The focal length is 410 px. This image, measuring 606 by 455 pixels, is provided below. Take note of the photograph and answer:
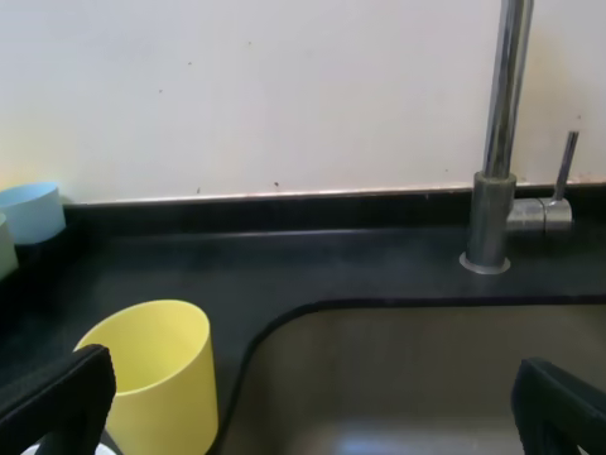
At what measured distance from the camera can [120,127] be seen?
1.573 feet

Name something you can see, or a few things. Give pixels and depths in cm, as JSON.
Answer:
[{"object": "thin lever handle", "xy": [563, 164], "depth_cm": 35.4}]

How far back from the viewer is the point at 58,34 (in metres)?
0.44

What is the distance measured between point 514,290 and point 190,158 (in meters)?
0.37

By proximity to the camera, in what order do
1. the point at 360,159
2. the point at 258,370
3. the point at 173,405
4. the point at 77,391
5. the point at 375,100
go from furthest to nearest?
the point at 360,159, the point at 375,100, the point at 258,370, the point at 173,405, the point at 77,391

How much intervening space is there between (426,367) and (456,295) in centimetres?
6.8

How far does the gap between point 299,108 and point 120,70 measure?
197 millimetres

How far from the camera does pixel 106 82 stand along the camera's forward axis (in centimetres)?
46.0

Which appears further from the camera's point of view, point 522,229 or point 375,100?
point 375,100

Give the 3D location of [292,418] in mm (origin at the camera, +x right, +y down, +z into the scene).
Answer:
(-8, 152, 327)

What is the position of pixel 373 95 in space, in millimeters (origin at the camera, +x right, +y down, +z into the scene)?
(74, -138, 432)

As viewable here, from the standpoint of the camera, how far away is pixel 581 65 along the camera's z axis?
40.2cm

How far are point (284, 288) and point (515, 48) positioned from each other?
280mm

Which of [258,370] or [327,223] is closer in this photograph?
[258,370]

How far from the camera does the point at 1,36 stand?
17.74 inches

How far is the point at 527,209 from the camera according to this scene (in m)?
0.36

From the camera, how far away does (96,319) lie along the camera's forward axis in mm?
387

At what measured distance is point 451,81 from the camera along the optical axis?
16.44 inches
